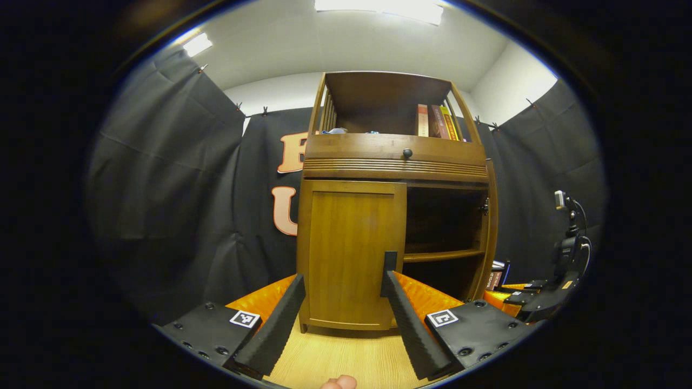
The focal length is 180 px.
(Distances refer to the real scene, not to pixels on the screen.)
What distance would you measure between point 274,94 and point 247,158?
4.567 feet

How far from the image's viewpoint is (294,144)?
1016 mm

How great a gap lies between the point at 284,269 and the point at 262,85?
2.583m

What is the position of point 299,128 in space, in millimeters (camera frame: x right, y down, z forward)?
(-302, -521, 1050)

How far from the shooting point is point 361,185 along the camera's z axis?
43.8 cm

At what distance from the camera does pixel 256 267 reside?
0.952 meters

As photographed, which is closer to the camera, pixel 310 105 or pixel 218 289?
pixel 218 289

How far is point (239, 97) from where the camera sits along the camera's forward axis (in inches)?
69.87

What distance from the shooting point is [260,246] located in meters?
1.007

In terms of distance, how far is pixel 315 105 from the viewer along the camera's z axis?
1.785 ft

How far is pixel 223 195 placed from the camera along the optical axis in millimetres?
836

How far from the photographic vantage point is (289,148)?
101.8 cm

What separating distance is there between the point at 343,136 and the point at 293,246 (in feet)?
2.601

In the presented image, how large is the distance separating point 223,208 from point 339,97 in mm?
945

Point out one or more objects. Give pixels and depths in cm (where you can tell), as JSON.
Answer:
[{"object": "black handle", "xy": [389, 263], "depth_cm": 37.7}, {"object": "wooden shoe cabinet", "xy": [394, 162], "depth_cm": 44.1}, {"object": "shelf", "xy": [440, 255], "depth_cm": 41.3}, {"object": "light wooden floor", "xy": [346, 356]}]

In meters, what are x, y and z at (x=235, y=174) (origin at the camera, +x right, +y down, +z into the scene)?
(-0.703, -0.165, 0.946)

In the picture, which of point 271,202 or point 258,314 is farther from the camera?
point 271,202
